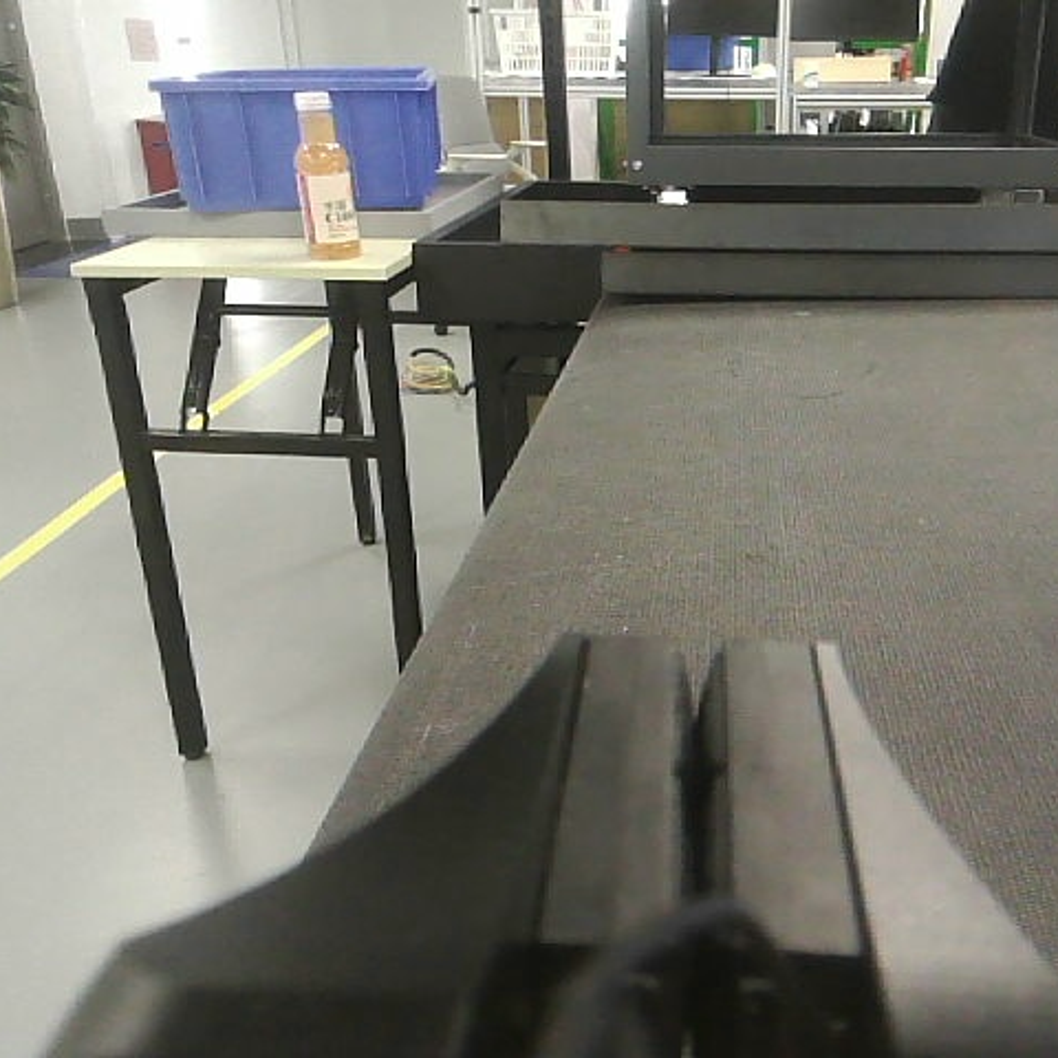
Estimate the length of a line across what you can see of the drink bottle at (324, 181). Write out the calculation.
Actual span ~ 16.7 cm
Edge pixels: (312, 95), (335, 259)
Span in the image = sqrt((335 - 312)**2 + (259 - 95)**2) = 166 px
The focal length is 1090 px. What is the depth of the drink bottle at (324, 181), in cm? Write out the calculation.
Depth = focal length * actual span / span in the image = 1090 * 16.7 / 166 = 109.7 cm
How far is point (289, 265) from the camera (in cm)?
120.6
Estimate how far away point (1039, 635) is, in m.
0.43
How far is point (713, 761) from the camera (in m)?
0.09
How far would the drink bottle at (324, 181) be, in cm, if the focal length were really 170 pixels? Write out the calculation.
Depth = focal length * actual span / span in the image = 170 * 16.7 / 166 = 17.1 cm
